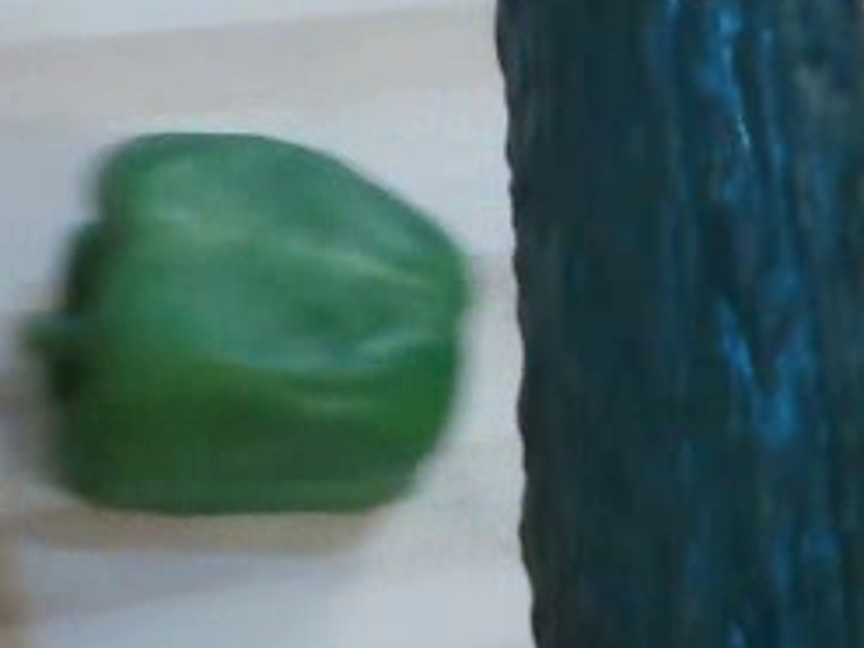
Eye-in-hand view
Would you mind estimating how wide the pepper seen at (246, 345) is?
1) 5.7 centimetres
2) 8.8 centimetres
2) 8.8 centimetres

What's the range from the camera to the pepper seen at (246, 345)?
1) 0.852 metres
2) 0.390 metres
2) 0.390 metres

